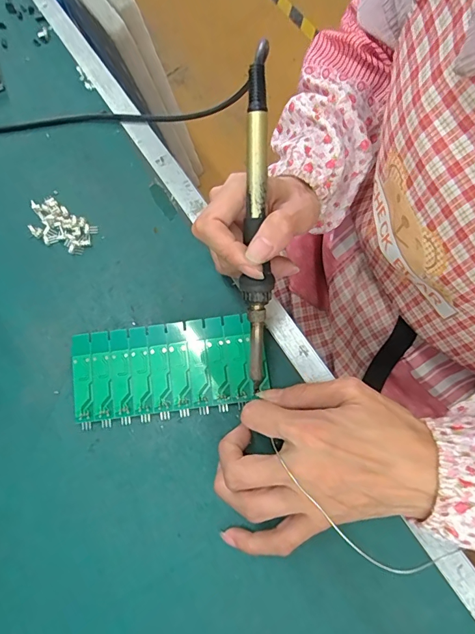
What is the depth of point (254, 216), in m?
0.255
